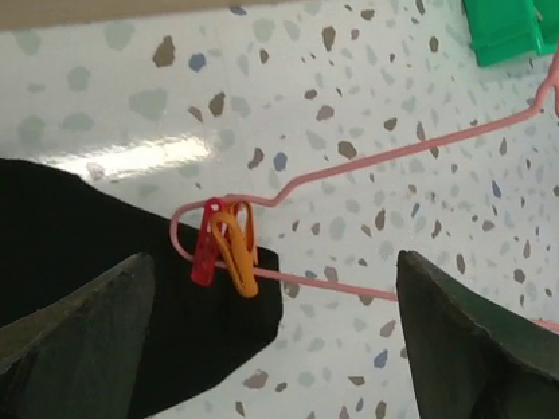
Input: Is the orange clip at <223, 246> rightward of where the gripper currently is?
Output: no
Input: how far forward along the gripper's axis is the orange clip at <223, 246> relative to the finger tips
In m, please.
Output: 0.090m
